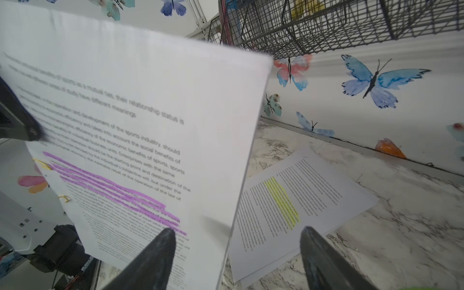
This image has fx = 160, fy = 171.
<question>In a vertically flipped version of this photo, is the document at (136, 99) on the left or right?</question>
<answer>left</answer>
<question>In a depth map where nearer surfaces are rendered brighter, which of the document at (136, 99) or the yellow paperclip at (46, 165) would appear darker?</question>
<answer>the yellow paperclip</answer>
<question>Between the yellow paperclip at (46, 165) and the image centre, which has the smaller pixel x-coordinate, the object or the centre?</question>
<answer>the object</answer>
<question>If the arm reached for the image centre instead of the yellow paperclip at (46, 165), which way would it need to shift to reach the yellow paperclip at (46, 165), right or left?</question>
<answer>left</answer>
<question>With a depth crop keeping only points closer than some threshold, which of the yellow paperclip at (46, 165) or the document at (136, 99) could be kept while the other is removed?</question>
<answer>the document</answer>
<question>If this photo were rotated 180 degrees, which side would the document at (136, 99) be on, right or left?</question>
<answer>right</answer>
